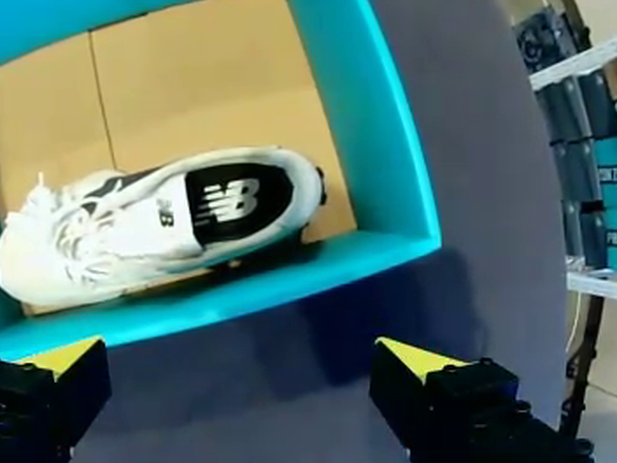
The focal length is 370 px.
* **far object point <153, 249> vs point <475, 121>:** Point <475, 121>
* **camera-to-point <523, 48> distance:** 116 cm
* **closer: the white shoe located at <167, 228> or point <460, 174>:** The white shoe located at <167, 228>
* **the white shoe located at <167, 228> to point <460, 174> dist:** 32 cm
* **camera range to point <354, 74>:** 26 cm
